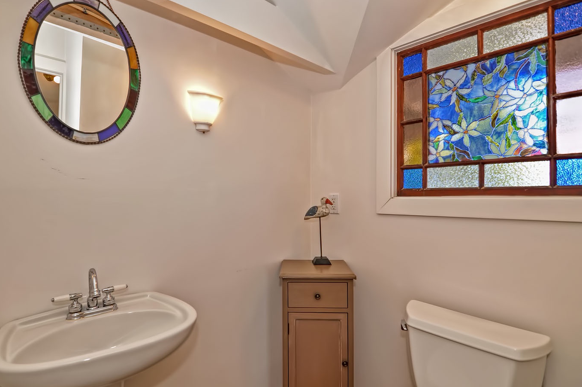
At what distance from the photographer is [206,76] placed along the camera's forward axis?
5.17ft

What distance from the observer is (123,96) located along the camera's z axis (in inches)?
50.4

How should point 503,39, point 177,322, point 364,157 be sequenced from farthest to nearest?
point 364,157 → point 503,39 → point 177,322

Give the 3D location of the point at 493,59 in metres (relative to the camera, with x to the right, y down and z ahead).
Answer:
(0.95, -0.63, 1.42)

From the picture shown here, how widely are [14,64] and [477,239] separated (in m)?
2.02

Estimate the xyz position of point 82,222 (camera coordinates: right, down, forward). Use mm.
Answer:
(-855, 120, 1180)

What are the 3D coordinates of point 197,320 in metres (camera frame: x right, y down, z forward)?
(-0.50, 0.67, 1.54)

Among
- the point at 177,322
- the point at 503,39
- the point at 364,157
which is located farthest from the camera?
the point at 364,157

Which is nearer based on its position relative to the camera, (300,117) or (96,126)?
(96,126)

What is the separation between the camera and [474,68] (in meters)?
1.47

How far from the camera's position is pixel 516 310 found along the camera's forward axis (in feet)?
4.26

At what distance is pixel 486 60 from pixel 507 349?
1.26 meters

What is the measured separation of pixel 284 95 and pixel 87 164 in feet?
4.01

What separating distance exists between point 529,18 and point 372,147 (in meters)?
0.87

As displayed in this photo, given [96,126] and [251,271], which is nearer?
[96,126]

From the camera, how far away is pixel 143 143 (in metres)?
1.35

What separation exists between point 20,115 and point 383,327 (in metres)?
1.98

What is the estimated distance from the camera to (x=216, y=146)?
1.61 metres

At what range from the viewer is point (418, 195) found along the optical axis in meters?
1.63

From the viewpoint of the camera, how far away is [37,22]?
1070 mm

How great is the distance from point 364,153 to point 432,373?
1.17m

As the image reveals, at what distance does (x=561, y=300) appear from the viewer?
3.96 ft

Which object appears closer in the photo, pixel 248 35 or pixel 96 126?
pixel 96 126
